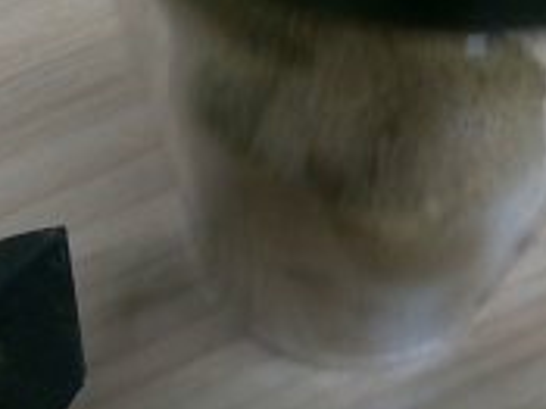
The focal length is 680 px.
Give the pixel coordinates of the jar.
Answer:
[372, 167]

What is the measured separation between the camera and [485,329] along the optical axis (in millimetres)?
150

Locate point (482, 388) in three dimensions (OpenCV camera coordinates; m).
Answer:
(0.046, 0.041, 0.145)

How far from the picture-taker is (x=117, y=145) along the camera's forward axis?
0.522ft

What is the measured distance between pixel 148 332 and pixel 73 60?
0.068m

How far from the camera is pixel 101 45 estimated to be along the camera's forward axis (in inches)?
6.62

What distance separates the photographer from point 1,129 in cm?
15.9

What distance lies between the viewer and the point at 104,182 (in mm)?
156

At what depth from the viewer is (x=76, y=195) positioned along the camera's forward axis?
0.154 metres

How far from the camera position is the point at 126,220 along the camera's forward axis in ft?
0.501

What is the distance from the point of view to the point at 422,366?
0.146 metres

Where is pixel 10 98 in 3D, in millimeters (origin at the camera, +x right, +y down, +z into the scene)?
(-60, -24, 162)
